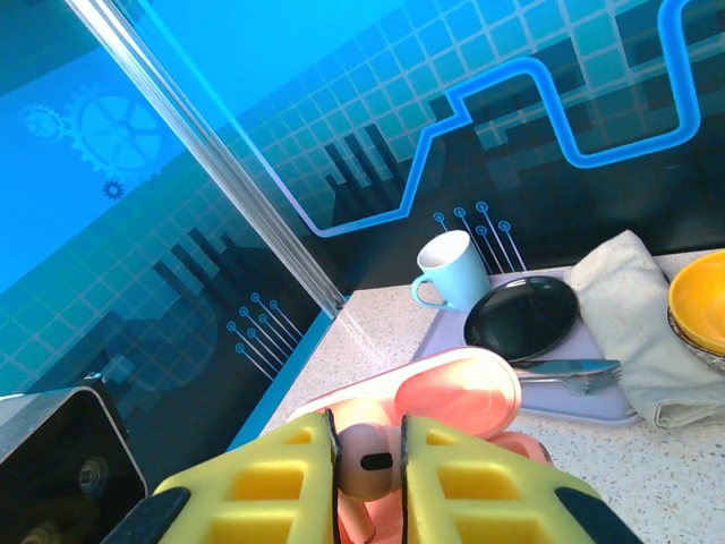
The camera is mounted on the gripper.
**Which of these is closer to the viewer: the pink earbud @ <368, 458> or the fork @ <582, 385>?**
The pink earbud.

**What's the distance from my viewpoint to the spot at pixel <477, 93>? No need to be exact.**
53 cm.

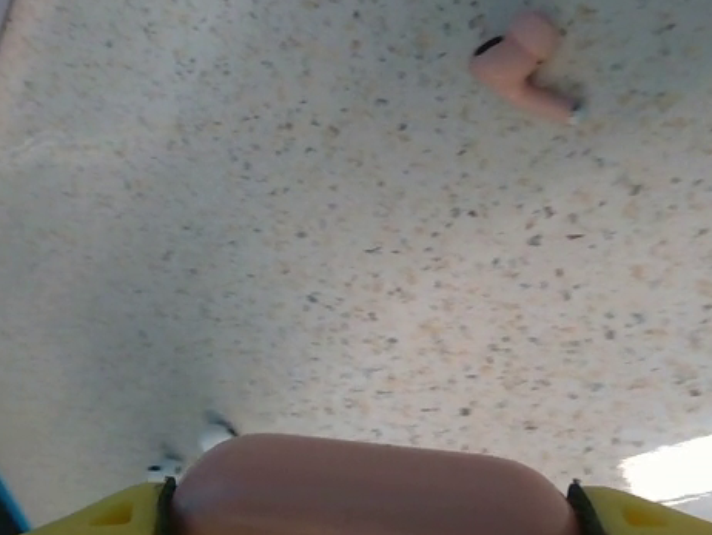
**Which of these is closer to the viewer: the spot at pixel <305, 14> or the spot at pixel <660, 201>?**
The spot at pixel <660, 201>.

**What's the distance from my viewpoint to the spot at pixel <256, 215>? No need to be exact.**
25 cm.

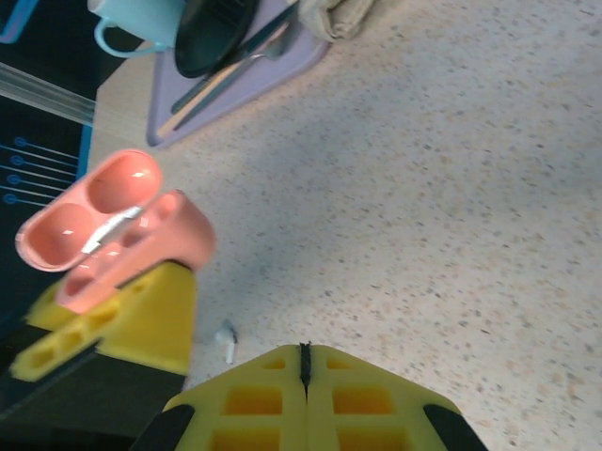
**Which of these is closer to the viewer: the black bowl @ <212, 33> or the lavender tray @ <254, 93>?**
The lavender tray.

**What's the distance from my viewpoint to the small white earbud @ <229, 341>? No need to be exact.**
33 cm.

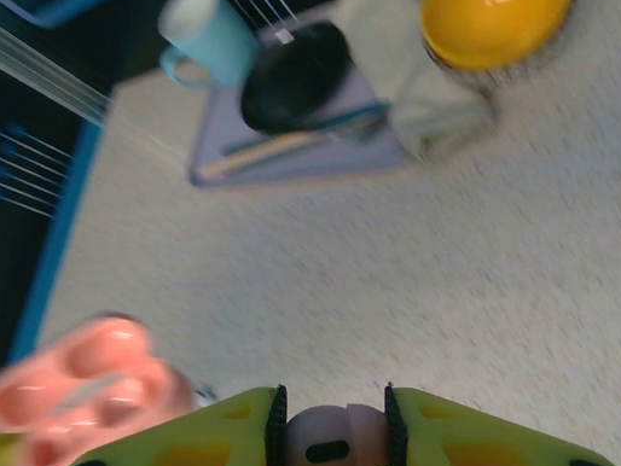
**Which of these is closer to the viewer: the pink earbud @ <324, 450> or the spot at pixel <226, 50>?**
The pink earbud @ <324, 450>.

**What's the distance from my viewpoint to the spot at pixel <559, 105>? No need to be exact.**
38 cm.

